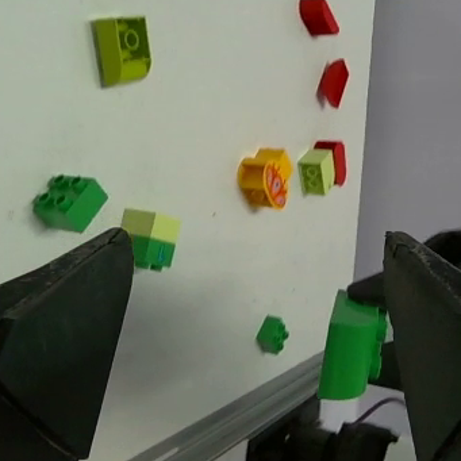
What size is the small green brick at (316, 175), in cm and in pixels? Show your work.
Real span ≈ 5.8 cm
Opposite edges: (316, 149), (316, 193)
Span in the image = 193 - 149 = 44 px
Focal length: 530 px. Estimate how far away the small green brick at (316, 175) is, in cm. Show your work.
Distance from the camera = focal length * real span / span in the image = 530 * 5.8 / 44 = 69.9 cm
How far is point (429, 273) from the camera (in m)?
0.107
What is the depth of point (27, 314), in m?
0.088
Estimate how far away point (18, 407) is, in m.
0.085
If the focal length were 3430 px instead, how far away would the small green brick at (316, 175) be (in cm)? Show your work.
Distance from the camera = focal length * real span / span in the image = 3430 * 5.8 / 44 = 452.1 cm
